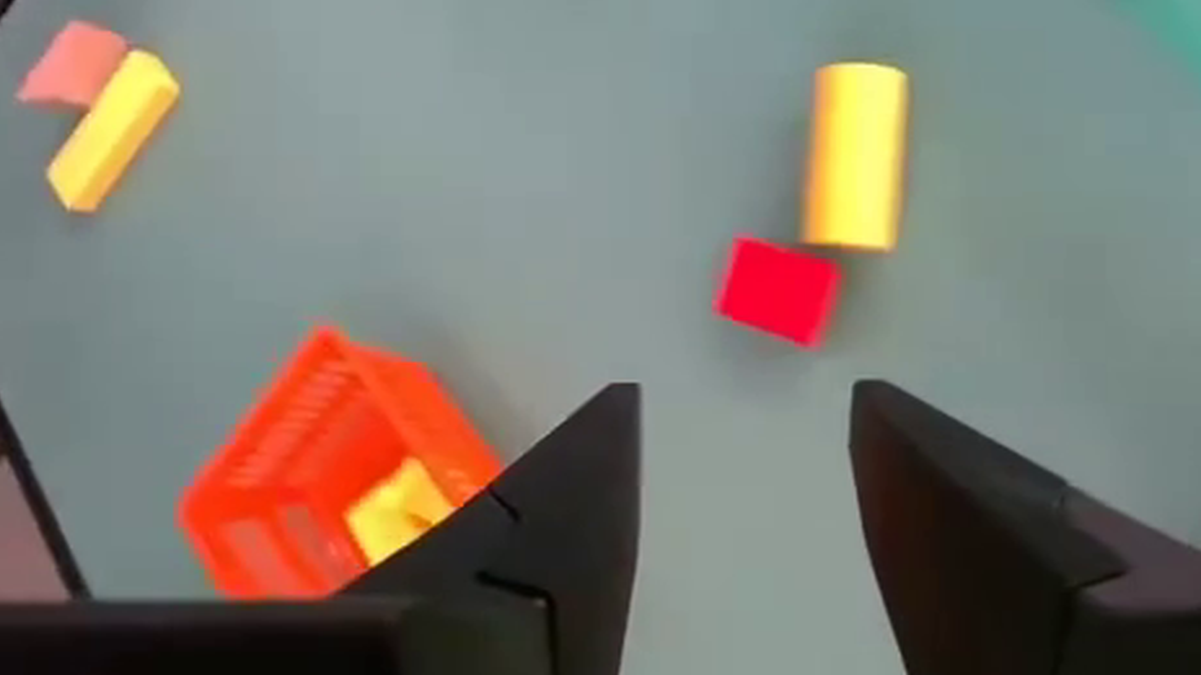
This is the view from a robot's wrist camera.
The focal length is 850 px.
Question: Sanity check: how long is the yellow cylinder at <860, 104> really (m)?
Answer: 0.061m

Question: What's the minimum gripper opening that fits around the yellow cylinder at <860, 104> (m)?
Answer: 0.030m

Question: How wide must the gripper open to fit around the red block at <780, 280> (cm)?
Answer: 3.8cm

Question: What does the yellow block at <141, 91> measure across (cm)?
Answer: 3.5cm

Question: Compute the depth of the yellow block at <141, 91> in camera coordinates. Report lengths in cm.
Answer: 43.4cm

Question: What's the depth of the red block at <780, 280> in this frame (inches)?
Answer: 11.6in

